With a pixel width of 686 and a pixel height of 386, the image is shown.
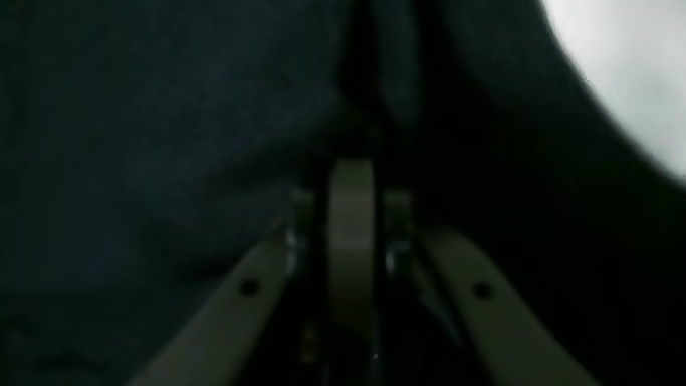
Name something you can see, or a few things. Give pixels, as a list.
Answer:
- black T-shirt [142, 150]

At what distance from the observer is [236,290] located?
0.278 feet

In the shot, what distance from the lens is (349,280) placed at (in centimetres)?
9.3

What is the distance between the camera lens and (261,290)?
0.085 meters

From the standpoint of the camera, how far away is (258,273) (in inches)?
3.48
